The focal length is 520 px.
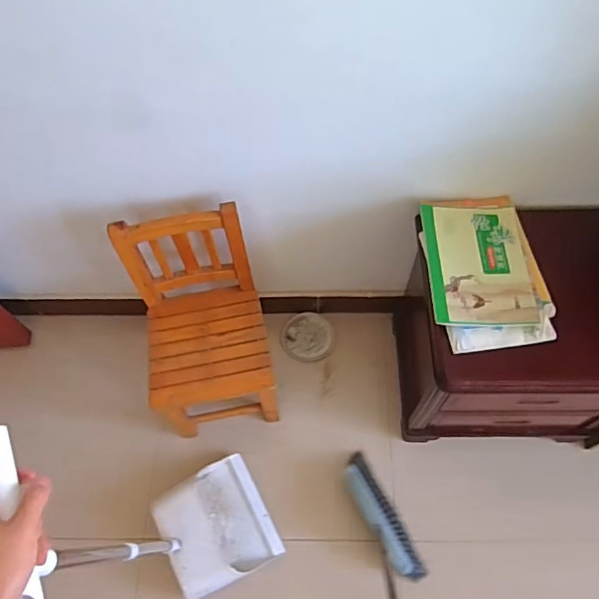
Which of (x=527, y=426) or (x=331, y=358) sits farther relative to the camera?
(x=331, y=358)

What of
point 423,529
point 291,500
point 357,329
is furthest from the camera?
point 423,529

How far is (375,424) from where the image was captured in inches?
53.27

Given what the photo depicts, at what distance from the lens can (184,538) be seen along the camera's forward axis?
1.14 metres

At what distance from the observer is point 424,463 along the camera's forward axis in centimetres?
164.5

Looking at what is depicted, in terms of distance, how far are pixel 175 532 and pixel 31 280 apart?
747 mm

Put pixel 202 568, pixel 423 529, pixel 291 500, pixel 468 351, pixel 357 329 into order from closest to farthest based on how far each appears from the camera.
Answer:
pixel 468 351, pixel 202 568, pixel 291 500, pixel 357 329, pixel 423 529

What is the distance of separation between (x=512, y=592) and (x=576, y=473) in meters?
0.42

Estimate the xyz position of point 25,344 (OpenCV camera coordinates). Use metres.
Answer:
(-0.780, 0.127, 1.470)

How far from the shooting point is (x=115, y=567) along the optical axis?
1.21m

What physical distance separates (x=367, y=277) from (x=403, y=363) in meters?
0.24

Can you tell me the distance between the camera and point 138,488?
1.31 m

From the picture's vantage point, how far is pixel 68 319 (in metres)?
1.48

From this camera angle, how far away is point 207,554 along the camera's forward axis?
1126 mm

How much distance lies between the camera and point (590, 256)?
115.4cm

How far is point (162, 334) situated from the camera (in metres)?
1.17

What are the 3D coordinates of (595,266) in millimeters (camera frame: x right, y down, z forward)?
(658, -74, 1146)

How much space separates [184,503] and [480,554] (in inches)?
36.59

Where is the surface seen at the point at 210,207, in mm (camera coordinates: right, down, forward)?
(-195, -202, 1128)

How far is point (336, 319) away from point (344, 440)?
13.30 inches

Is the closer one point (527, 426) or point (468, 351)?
point (468, 351)

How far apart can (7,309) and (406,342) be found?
1.09 meters

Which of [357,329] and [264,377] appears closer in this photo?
[264,377]
